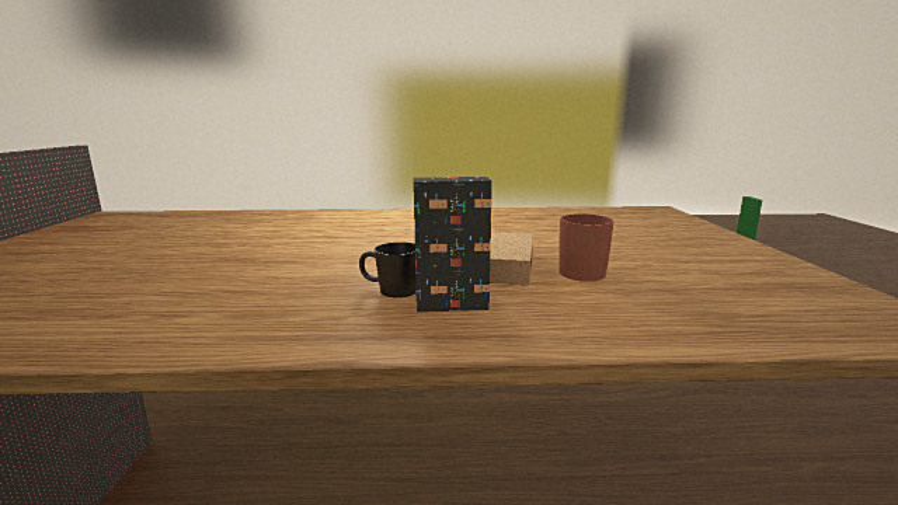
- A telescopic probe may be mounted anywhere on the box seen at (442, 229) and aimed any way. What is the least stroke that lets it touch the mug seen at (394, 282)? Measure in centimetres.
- about 1.9 centimeters
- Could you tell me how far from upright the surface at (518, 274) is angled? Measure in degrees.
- about 0°
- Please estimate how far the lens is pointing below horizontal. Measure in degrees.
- about 17°
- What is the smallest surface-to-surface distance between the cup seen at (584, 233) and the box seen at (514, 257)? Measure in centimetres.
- about 5.2 centimeters
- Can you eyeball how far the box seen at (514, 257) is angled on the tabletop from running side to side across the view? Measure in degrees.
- about 79°
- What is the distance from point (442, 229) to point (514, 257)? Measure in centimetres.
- about 20.6 centimeters
